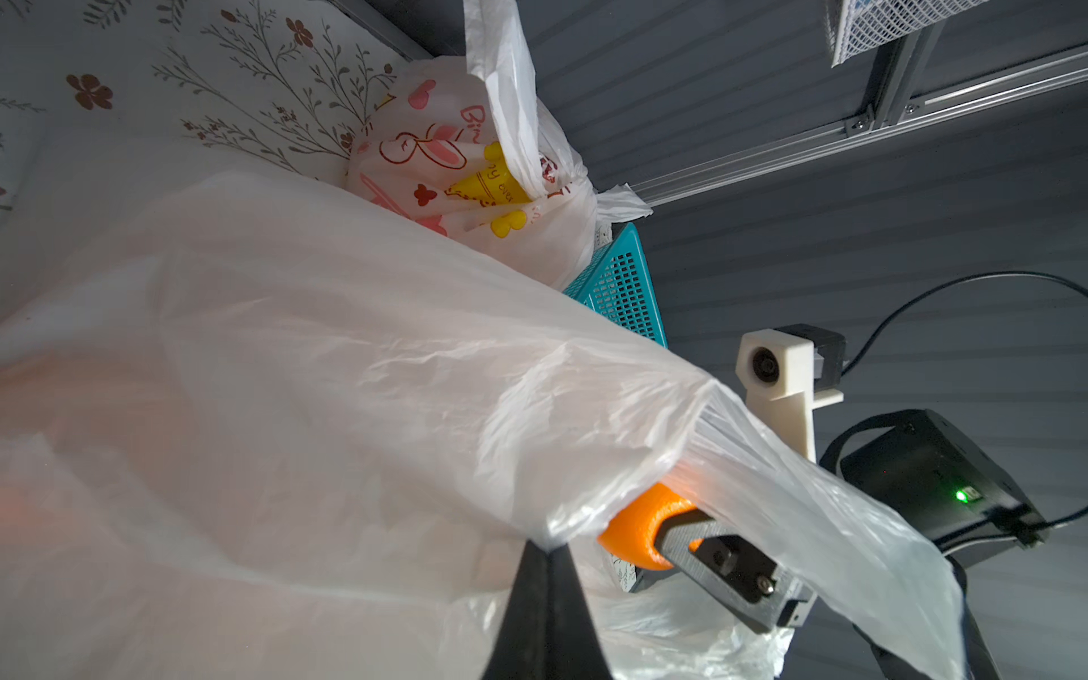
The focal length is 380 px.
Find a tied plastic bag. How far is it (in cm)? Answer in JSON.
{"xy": [466, 159], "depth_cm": 29.3}
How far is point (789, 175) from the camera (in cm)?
66.5
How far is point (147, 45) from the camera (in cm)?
22.2
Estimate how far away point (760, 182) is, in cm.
68.8
